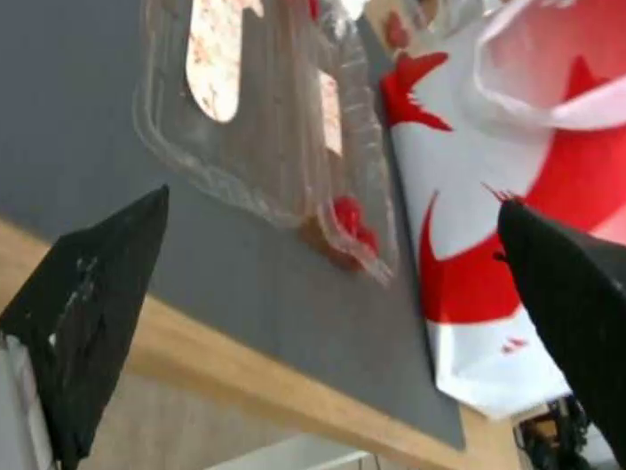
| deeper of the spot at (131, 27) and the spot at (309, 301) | the spot at (309, 301) |
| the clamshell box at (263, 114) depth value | 27 centimetres |
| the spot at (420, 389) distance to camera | 38 centimetres |
